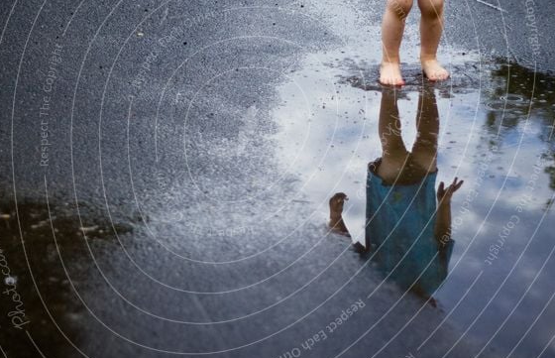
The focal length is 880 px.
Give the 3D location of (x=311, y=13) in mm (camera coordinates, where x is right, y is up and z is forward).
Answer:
(200, 969, 5157)

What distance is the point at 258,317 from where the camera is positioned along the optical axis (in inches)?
105

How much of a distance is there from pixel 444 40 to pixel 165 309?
2.73m

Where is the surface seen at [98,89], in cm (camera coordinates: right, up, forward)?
(-85, 42, 417)

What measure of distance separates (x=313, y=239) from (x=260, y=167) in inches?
22.1

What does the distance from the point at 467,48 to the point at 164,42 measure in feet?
5.32

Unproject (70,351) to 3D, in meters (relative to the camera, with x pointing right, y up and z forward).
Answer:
(-0.59, -0.49, 2.50)

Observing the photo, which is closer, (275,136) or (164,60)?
(275,136)

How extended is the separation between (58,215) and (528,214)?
1.71 m

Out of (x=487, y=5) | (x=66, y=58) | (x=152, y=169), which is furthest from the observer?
(x=487, y=5)

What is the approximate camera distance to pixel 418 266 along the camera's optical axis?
2.97 m

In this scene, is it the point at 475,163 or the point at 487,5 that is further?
the point at 487,5

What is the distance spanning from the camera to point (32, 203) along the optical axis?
10.6 ft

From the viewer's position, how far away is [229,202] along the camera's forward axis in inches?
130

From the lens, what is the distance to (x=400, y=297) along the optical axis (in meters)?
2.77

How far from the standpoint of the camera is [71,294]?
276 centimetres

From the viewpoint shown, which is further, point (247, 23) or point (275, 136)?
point (247, 23)

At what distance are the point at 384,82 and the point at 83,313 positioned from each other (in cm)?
213

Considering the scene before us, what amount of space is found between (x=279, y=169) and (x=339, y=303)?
93 centimetres

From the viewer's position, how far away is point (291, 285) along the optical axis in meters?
2.83

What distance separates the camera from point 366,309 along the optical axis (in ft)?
8.83

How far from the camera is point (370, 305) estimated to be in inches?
107

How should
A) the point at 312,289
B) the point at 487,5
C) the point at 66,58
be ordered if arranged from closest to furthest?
the point at 312,289 → the point at 66,58 → the point at 487,5
